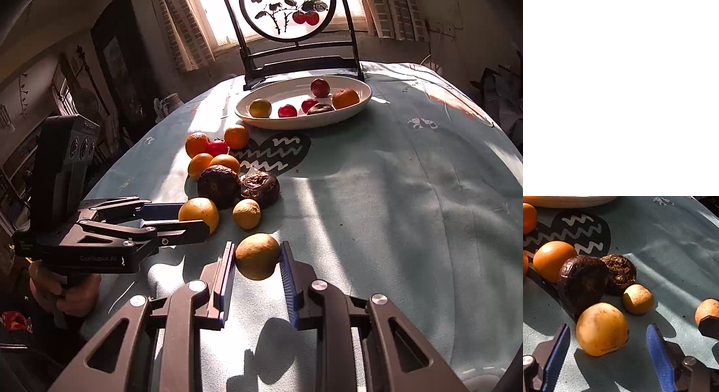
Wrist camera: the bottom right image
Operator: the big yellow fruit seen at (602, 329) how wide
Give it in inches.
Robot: It's about 1.5 in across.
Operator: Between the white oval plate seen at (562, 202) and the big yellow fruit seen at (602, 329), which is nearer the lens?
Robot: The big yellow fruit is closer.
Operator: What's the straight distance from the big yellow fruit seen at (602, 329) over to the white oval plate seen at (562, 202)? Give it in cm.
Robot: 16.9 cm
